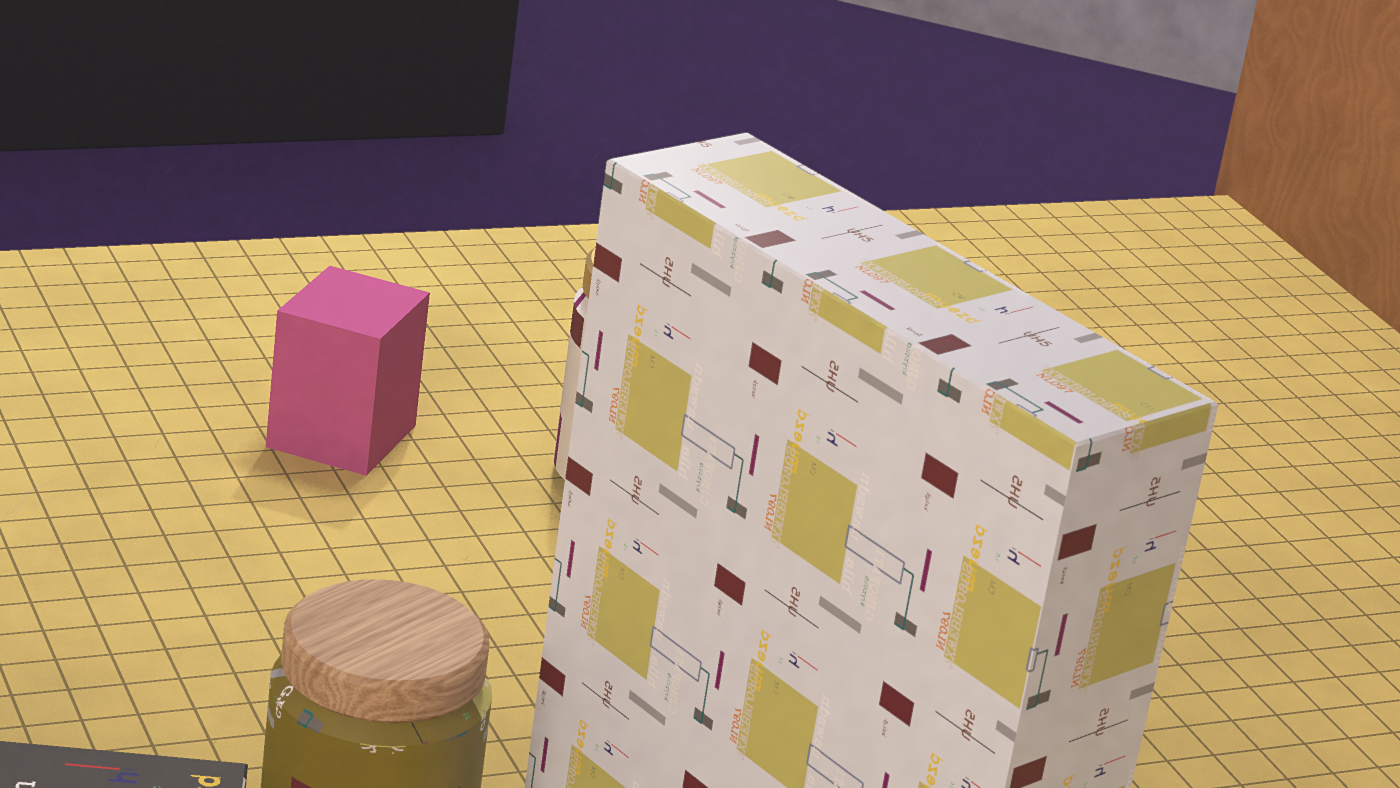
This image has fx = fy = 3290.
* **camera depth of the jar located at [378, 691]:** 3.2 feet.
* **camera-nearest of the spot at pixel [513, 501] and the spot at pixel [441, 606]:** The spot at pixel [441, 606].
* **the block located at [346, 369] depth:** 4.3 feet.
* **line length the jar located at [378, 691] to the spot at pixel [1385, 33]:** 2.7 feet.
